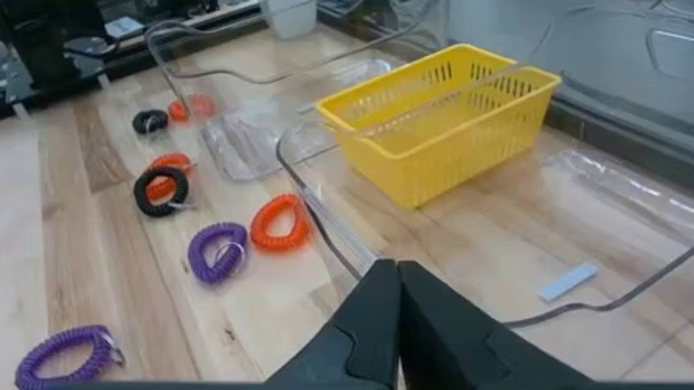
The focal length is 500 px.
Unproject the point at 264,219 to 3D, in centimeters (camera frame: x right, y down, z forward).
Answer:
(-6.1, 1.8, 37.4)

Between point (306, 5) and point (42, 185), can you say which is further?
point (306, 5)

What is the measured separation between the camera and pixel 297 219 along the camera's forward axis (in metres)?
0.370

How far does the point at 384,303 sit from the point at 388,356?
18mm

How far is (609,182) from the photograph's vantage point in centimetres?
35.2

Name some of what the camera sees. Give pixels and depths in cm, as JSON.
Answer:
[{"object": "purple keychain", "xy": [64, 356], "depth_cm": 30.8}]

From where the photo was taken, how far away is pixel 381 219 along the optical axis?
36.2cm

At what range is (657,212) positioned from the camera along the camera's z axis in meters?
0.322

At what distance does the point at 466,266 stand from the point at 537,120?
13.9cm

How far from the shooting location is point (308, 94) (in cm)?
54.8

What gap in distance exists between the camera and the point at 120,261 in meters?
0.374

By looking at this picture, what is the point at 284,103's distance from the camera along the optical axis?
53.9cm

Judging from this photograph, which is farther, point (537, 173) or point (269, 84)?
point (269, 84)

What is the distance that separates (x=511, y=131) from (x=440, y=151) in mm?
68

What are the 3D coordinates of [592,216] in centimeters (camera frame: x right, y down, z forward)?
(16.1, 1.4, 32.9)

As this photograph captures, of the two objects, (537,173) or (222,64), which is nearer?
(537,173)

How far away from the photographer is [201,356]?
0.292 m

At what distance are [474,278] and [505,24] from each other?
2.958 meters
